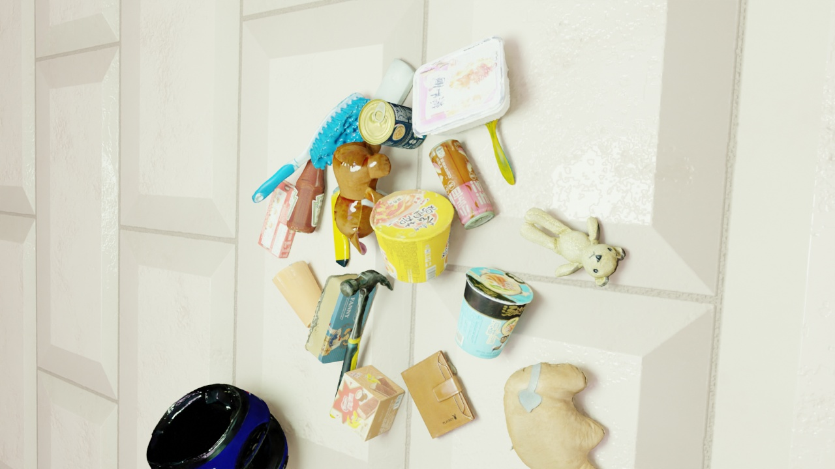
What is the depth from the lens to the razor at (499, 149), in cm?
97.4
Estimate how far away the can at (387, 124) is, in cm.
103.9
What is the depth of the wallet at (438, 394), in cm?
105.8
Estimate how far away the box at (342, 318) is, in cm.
114.1
